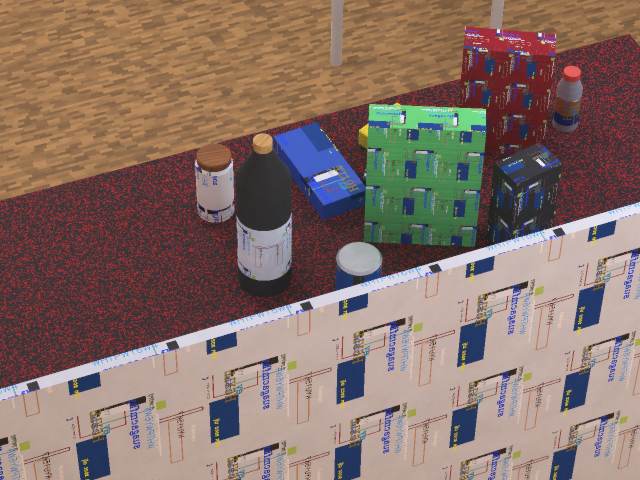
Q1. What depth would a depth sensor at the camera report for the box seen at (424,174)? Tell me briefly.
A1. 3.12m, roughly.

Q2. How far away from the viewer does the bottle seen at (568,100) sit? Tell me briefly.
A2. Somewhere near 3.39m.

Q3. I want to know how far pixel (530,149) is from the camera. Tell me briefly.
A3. The camera is 3.15m from pixel (530,149).

